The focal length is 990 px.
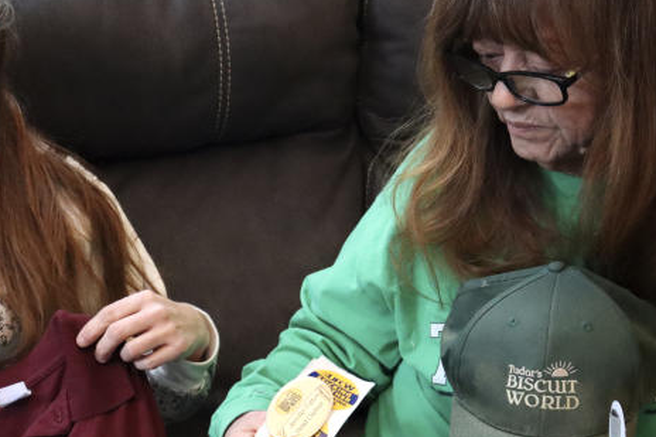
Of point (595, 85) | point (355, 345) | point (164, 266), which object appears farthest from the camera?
point (164, 266)

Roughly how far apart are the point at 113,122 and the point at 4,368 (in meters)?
0.56

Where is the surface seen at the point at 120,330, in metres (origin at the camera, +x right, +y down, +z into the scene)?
(-0.23, 0.13, 1.10)

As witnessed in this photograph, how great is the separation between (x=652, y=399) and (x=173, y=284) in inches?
32.6

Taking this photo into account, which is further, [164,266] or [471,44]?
[164,266]

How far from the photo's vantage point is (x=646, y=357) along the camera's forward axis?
3.36 feet

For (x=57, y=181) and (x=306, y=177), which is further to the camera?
(x=306, y=177)

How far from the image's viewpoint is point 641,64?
1.02m

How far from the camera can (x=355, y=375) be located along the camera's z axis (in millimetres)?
1224

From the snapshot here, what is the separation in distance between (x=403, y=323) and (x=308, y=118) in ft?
2.32

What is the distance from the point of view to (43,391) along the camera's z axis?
3.59 feet

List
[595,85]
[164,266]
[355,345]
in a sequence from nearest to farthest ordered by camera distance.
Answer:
[595,85] → [355,345] → [164,266]

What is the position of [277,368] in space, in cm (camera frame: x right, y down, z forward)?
(-6, 18, 121)

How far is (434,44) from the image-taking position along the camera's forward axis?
111cm

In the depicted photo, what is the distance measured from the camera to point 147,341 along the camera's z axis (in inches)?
43.7

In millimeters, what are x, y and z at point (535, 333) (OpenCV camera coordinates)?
(203, 113, 983)

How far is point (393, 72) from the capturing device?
185cm

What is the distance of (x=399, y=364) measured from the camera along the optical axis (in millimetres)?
1256

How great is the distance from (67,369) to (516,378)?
0.49 metres

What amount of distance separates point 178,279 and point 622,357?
0.86 m

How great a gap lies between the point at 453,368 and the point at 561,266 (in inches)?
6.0

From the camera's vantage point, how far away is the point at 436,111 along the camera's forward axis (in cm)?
118

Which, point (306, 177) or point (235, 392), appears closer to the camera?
point (235, 392)
